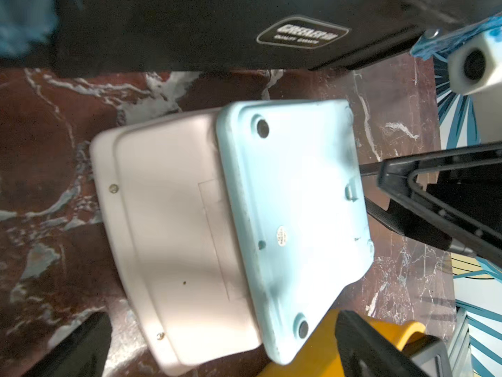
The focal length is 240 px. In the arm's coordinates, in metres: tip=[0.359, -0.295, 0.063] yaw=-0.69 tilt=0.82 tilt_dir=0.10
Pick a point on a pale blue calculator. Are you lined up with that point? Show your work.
Pale blue calculator: pixel (294, 209)
Where the gripper would land if lowered vertically: (198, 304)
Error right in the picture ≈ 0.042 m
Error up in the picture ≈ 0.041 m
Picture right, in the arm's axes = (cos(yaw), sin(yaw)) = (cos(-0.69), sin(-0.69)) = (0.771, -0.637)
Picture up, in the arm's axes = (-sin(yaw), cos(yaw)) = (0.637, 0.771)
Move = error right × picture right + error up × picture up = 0.042 × (0.771, -0.637) + 0.041 × (0.637, 0.771) = (0.058, 0.005) m
Target = tip + move = (0.359, -0.295) + (0.058, 0.005) = (0.417, -0.290) m
Length of the move = √(0.058² + 0.005²) = 0.058 m
Lined up (within 0.02 m)? 0.058 ≥ 0.02, so no
